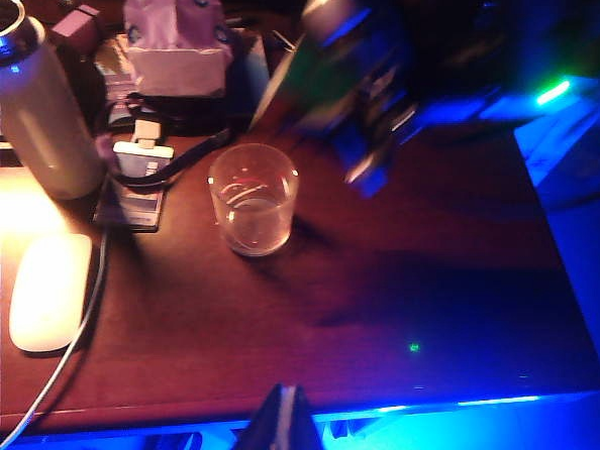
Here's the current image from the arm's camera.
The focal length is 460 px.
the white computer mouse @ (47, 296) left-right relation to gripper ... left
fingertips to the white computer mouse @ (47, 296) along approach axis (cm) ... 25
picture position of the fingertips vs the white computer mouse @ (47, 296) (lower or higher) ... lower
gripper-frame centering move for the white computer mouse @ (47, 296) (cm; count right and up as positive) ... (-25, -19)
